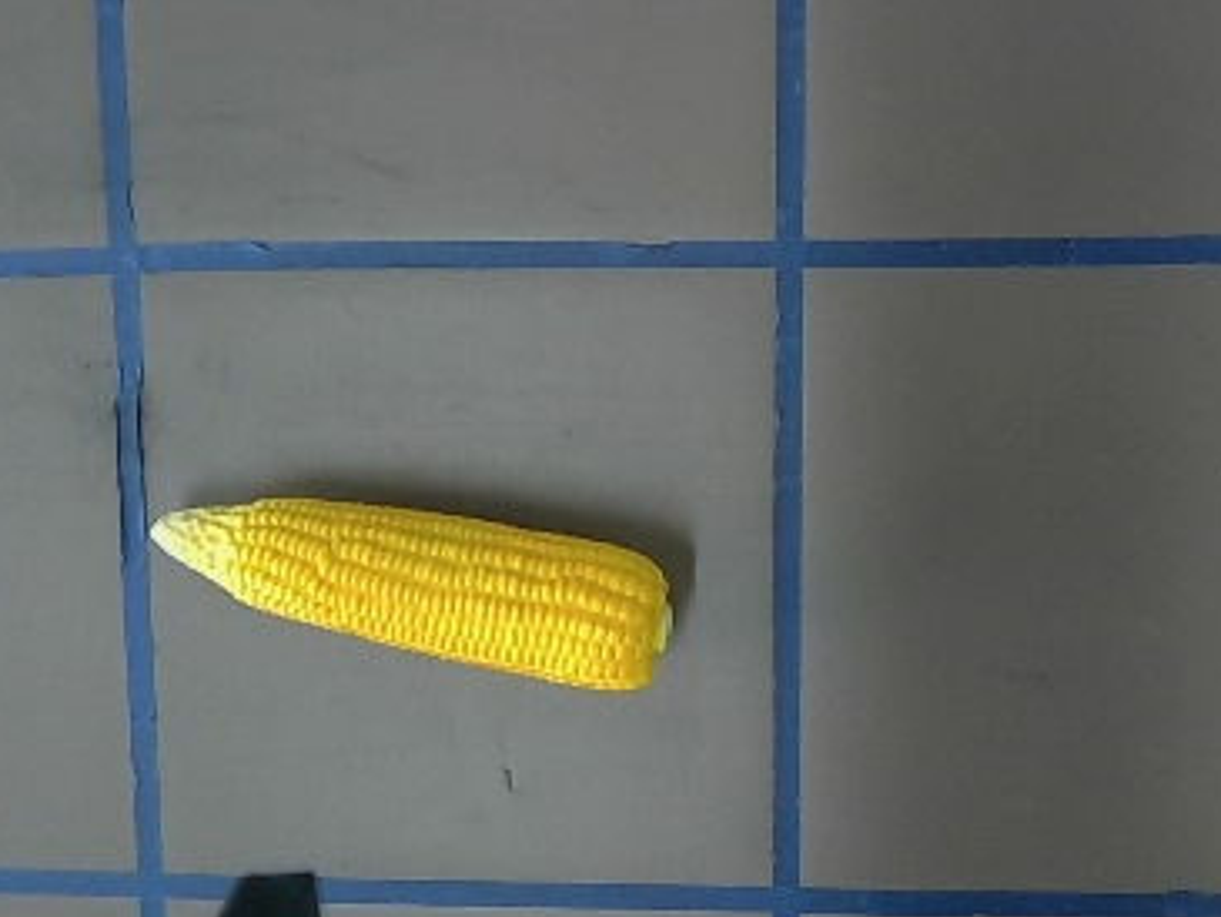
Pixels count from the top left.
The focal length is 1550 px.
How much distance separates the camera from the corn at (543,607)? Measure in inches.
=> 20.3 in.
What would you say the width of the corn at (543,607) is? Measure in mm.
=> 45 mm.
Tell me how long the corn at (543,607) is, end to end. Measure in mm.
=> 184 mm.
